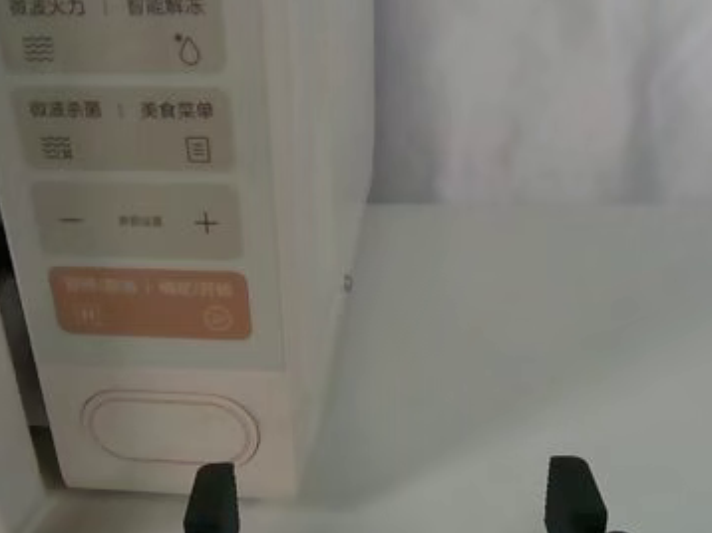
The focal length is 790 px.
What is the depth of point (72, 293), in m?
0.225
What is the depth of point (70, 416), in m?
0.246
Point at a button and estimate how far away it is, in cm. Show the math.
Pixel: (172, 428)
Edge pixels: (83, 424), (258, 431)
Apparent span = √((258 - 83)² + (431 - 424)²) = 175 px
Physical span ≈ 5.6 cm
Depth = focal length · physical span / apparent span = 790 · 5.6 / 175 = 25.3 cm
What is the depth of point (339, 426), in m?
0.306
